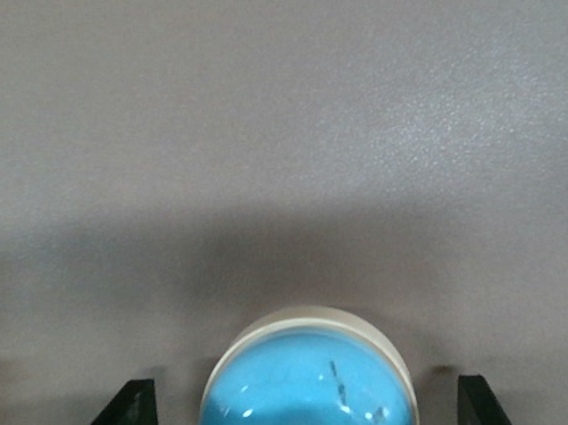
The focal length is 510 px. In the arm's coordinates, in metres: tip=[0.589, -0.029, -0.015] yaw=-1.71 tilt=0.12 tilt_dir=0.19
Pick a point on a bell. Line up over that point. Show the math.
Bell: pixel (309, 424)
Where the gripper would land: (306, 387)
Gap right in the picture ≈ 0.004 m
Gap up in the picture ≈ 0.007 m (as if seen from straight overhead; perspective puts the point's pixel below the landing spot)
Picture right, in the arm's axes = (cos(yaw), sin(yaw)) = (cos(-1.71), sin(-1.71)) = (-0.139, -0.990)
Picture up, in the arm's axes = (-sin(yaw), cos(yaw)) = (0.990, -0.139)
Move = gap right × picture right + gap up × picture up = 0.004 × (-0.139, -0.990) + 0.007 × (0.990, -0.139) = (0.006, -0.005) m
Goal = tip + move = (0.589, -0.029) + (0.006, -0.005) = (0.595, -0.034) m
Length of the move = √(0.006² + (-0.005)²) = 0.008 m
Lined up before moving (within 0.02 m)? 0.008 < 0.02, so yes
